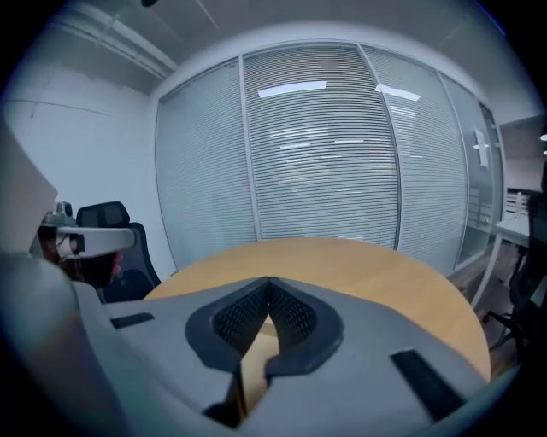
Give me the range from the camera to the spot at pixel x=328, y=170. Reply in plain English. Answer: The range from the camera to the spot at pixel x=328, y=170 is 80 cm.
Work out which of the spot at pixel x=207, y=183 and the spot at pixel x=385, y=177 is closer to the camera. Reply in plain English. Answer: The spot at pixel x=207, y=183 and the spot at pixel x=385, y=177 differ in depth, and the closer of them is the spot at pixel x=385, y=177.
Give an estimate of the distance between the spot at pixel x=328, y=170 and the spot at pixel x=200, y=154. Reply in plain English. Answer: A string stretched from the spot at pixel x=328, y=170 to the spot at pixel x=200, y=154 would measure 103 cm.
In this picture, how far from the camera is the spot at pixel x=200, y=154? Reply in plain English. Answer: The spot at pixel x=200, y=154 lies at roughly 95 cm from the camera.
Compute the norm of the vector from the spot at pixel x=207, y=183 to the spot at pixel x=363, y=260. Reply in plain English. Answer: From the spot at pixel x=207, y=183 to the spot at pixel x=363, y=260 it is 115 cm.
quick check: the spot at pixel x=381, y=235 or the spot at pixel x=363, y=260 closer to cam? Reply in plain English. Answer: Weighing the spot at pixel x=381, y=235 against the spot at pixel x=363, y=260 for camera distance, the nearer is the spot at pixel x=363, y=260.
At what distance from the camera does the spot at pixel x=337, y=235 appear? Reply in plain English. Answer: The spot at pixel x=337, y=235 appears at a camera distance of 86 cm.
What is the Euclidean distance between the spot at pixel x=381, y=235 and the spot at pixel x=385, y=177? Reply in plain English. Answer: The vector from the spot at pixel x=381, y=235 to the spot at pixel x=385, y=177 has a length of 43 cm.
